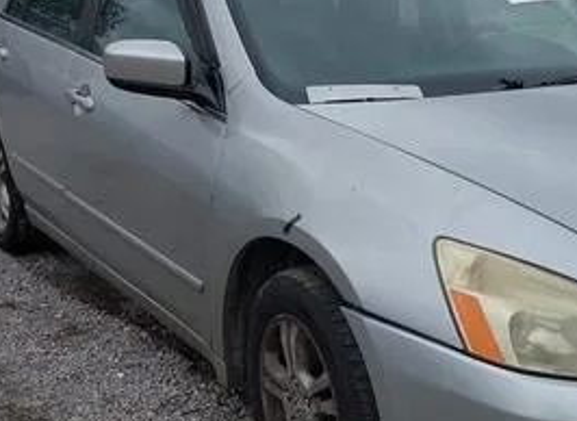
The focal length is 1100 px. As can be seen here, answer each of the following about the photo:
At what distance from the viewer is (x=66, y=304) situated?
4643 millimetres

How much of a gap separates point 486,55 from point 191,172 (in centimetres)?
100

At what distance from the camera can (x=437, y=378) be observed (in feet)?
7.47

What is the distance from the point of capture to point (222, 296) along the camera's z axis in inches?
122

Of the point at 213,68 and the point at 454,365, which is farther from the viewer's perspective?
the point at 213,68

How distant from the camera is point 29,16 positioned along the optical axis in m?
4.85

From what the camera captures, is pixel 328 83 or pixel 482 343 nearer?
pixel 482 343

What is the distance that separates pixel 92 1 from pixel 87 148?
607mm

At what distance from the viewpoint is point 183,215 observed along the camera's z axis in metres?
3.28

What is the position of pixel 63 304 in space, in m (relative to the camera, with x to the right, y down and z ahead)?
(-0.92, 0.39, 4.64)

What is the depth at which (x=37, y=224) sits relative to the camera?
4.79 metres

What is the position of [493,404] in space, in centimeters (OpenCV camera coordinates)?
(41, 39, 218)

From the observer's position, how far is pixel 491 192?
248 centimetres

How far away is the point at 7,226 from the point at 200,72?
2267mm

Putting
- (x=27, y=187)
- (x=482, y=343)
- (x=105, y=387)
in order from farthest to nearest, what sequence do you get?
(x=27, y=187) → (x=105, y=387) → (x=482, y=343)

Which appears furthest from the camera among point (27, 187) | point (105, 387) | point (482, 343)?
point (27, 187)

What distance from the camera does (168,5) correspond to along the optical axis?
3.63 meters

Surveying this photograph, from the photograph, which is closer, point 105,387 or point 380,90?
point 380,90

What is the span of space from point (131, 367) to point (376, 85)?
58.0 inches

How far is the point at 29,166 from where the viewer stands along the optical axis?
15.4 ft

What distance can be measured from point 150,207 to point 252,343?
74 cm

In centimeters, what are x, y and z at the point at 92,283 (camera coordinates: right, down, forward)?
(-85, 32, 489)

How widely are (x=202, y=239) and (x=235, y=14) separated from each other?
2.24 feet
